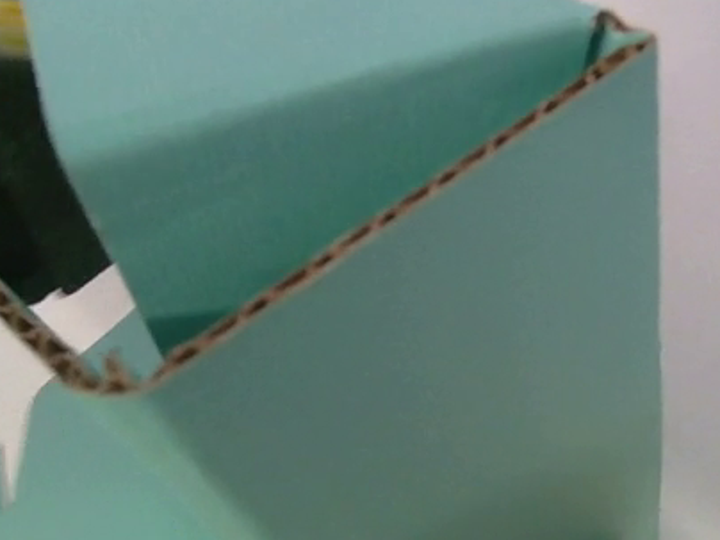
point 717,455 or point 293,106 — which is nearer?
point 293,106

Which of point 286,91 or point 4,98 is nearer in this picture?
point 286,91

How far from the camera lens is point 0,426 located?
0.380 m

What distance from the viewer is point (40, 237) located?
0.169 metres

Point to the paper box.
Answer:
(392, 403)

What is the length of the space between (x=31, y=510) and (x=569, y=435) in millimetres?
330

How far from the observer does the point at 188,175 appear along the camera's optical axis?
6.1cm

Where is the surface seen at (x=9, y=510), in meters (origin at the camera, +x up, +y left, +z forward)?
(-0.117, 0.169, 0.344)

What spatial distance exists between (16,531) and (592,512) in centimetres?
32.7

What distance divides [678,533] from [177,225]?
18.0cm

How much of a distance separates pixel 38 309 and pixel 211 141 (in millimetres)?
388

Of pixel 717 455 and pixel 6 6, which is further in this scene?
pixel 717 455

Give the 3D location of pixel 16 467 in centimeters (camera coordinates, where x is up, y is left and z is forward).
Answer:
(-9.9, 17.0, 35.6)

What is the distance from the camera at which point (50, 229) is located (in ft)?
0.555

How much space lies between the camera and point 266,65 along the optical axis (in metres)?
0.067

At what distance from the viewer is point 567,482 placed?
80 mm

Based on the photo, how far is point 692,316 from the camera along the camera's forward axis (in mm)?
212

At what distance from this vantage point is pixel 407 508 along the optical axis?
0.067 m
